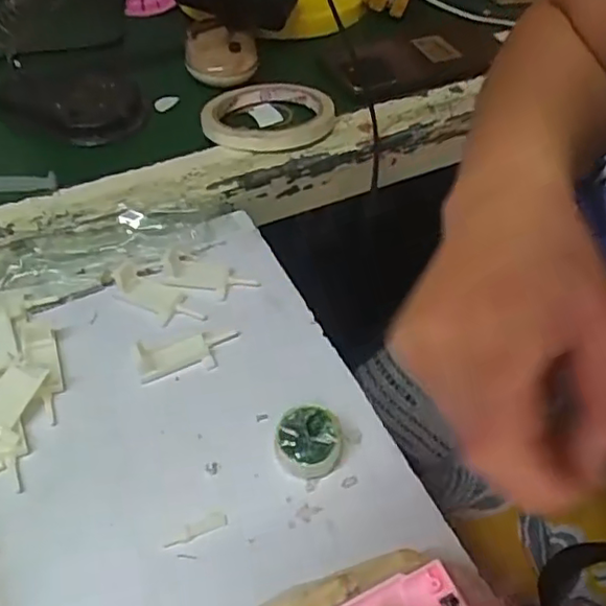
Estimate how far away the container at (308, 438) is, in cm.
32.2
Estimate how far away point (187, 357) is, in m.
0.350
